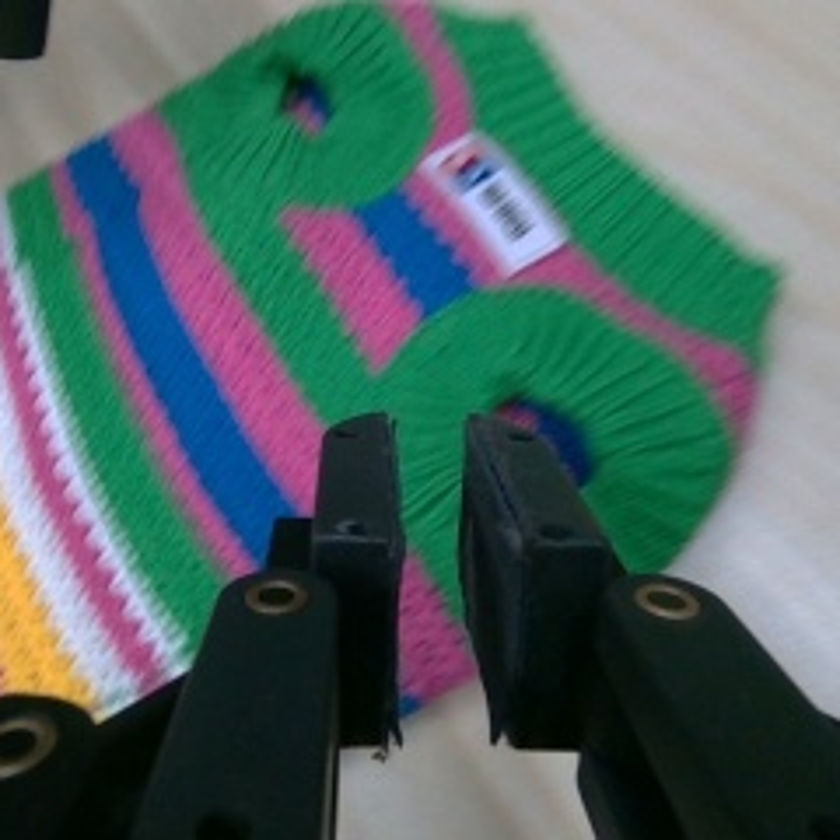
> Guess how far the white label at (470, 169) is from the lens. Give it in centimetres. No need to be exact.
Around 18 centimetres
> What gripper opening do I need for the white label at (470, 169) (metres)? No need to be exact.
Around 0.02 metres
